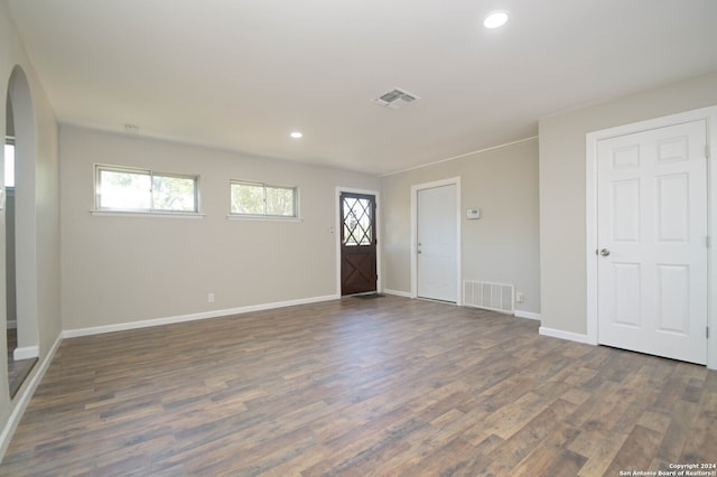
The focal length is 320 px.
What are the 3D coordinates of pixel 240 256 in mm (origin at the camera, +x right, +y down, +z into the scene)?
(-1931, 302, 5211)

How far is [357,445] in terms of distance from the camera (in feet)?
6.00

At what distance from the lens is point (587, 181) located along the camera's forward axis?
348 centimetres

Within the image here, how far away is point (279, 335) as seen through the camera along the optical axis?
3.95 meters

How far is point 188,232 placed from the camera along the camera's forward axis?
15.6ft

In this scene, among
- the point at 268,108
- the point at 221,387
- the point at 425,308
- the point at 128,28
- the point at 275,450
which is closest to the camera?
the point at 275,450

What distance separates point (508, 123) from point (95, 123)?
5089 mm

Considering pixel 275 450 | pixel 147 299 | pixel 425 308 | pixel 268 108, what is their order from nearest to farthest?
pixel 275 450 < pixel 268 108 < pixel 147 299 < pixel 425 308

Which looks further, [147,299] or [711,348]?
[147,299]

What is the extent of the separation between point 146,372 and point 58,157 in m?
2.95

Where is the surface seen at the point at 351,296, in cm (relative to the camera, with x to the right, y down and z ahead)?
(-15, 119, 658)

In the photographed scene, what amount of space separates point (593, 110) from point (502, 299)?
285cm

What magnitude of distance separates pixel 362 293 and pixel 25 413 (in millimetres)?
5207

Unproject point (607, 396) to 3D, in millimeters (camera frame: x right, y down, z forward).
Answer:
(1835, 1167, 2348)

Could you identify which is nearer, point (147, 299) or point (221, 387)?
point (221, 387)

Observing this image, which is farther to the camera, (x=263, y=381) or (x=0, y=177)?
(x=263, y=381)

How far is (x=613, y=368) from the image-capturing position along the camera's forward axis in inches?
112

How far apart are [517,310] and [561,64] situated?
3.45m

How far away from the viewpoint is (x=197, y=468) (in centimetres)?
164

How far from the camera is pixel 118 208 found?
4.29m

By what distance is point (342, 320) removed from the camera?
15.3 ft

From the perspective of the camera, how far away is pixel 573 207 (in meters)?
3.61

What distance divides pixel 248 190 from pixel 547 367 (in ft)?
15.8
